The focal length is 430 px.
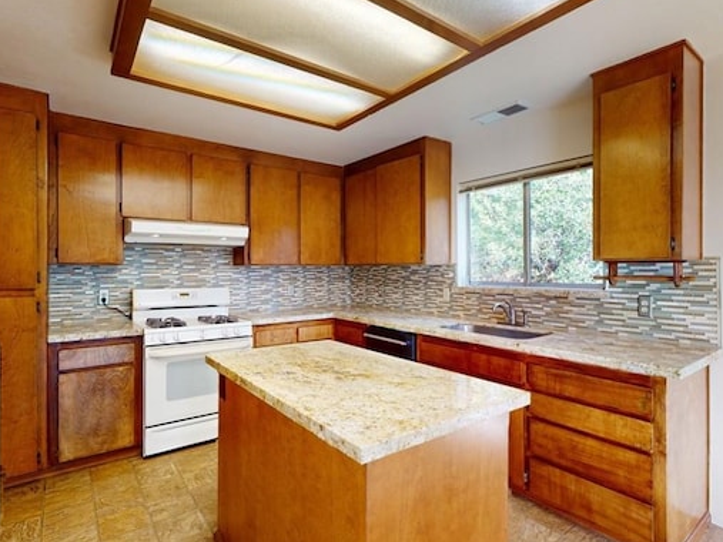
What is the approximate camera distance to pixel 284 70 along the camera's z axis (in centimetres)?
225

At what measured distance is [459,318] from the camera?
337cm

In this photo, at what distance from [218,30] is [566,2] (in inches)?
54.8

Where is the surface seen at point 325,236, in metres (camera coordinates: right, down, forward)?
(-0.34, -0.35, 4.25)

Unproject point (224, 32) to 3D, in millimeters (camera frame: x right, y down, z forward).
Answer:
(-570, -1002, 1808)

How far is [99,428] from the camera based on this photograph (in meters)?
2.83

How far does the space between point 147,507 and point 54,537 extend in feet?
1.31

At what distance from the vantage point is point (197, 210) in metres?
3.50

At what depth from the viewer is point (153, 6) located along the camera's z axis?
164 centimetres

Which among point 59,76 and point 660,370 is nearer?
point 660,370

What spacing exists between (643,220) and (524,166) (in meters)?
1.07

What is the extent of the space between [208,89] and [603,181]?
2245 millimetres

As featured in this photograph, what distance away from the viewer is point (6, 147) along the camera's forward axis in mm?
2449

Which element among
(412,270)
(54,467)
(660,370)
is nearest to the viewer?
(660,370)

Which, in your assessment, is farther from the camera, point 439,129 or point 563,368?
point 439,129

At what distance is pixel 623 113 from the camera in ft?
6.94

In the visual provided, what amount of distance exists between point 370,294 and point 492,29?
9.92ft

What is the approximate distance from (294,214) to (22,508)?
272cm

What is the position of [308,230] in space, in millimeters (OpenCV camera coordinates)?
(-498, -393, 4135)

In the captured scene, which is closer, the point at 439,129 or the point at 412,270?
the point at 439,129

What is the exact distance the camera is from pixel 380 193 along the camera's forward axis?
3.85 meters

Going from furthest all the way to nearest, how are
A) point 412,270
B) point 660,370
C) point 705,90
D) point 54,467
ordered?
point 412,270 → point 54,467 → point 705,90 → point 660,370

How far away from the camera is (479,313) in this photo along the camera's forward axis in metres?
3.23
